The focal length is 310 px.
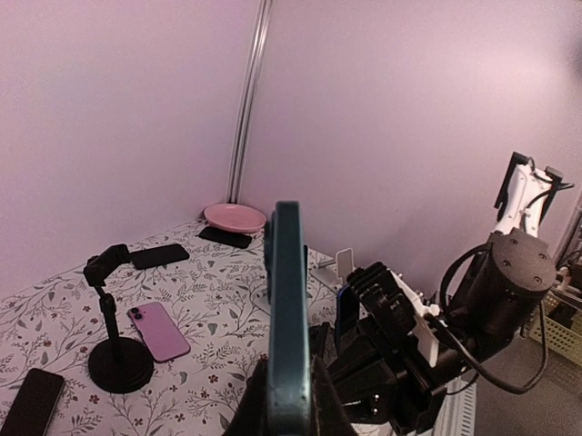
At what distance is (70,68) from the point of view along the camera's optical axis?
0.448 metres

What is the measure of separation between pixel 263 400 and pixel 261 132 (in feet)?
3.148

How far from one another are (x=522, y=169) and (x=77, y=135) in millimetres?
793

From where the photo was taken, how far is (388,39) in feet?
2.306

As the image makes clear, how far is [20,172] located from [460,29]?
3.370 feet

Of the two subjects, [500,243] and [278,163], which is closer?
[500,243]

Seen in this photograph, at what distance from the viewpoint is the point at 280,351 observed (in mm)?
62

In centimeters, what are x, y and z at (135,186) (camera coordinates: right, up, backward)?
(-38.1, 6.8, -70.6)

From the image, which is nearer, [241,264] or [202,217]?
[241,264]

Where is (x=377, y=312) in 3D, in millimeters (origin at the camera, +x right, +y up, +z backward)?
(51, -56, -165)

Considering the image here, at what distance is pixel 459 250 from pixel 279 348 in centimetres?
83.9

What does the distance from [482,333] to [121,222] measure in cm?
76.0

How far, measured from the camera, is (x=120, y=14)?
48.7 cm

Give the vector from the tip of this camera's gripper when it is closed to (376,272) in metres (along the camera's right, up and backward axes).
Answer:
(0.051, 0.018, -0.080)

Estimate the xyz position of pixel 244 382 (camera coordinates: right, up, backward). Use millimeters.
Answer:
(-72, -276, -454)

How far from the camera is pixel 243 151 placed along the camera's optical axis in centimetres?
101.8

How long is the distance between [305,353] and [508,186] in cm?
43.8

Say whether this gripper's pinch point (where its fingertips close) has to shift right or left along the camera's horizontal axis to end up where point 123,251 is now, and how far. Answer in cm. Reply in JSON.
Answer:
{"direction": "left", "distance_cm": 21.5}

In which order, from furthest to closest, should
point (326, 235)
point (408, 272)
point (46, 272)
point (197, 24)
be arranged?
point (326, 235) > point (408, 272) > point (197, 24) > point (46, 272)

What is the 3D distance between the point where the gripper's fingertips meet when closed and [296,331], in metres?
0.039

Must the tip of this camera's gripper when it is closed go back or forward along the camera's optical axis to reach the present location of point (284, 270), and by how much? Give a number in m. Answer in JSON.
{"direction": "back", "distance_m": 0.017}

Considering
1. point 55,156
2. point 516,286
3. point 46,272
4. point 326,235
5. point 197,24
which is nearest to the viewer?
point 516,286

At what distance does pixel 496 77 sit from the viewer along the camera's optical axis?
0.595 m

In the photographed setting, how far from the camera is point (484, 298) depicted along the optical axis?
0.631 feet

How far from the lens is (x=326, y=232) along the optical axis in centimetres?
94.7

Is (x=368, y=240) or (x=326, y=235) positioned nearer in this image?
(x=368, y=240)

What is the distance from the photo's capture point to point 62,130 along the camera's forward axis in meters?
0.485
